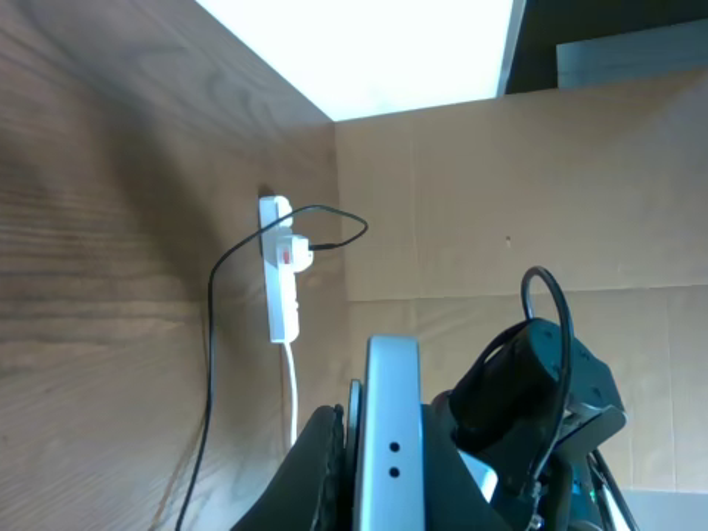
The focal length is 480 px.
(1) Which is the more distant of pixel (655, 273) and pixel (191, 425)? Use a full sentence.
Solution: Between pixel (655, 273) and pixel (191, 425), the more distant from the lens is pixel (655, 273).
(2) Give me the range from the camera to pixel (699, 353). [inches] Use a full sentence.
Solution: The camera is separated from pixel (699, 353) by 35.9 inches.
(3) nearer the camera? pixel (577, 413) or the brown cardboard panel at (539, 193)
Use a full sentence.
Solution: Looking at pixel (577, 413) and the brown cardboard panel at (539, 193), the camera sits closer to pixel (577, 413).
